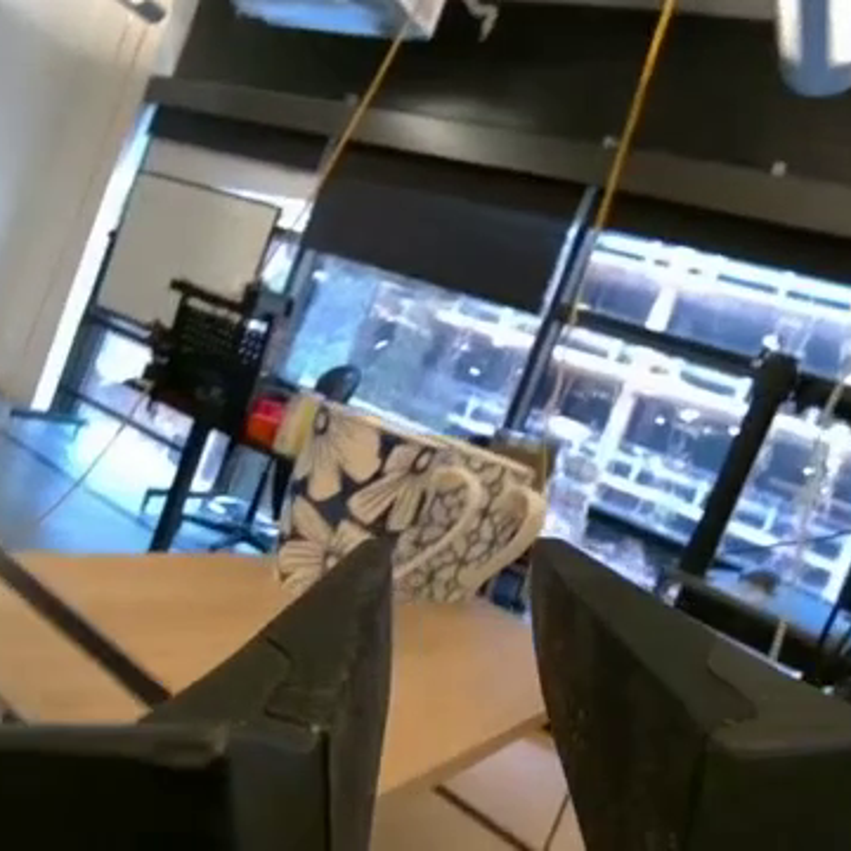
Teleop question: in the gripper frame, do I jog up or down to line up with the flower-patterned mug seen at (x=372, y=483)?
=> Move the gripper down.
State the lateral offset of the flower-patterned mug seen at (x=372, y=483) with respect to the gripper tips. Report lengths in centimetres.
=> It's 2.0 cm to the left.
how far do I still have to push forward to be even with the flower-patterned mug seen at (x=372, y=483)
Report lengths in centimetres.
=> Looks like 28.8 cm.
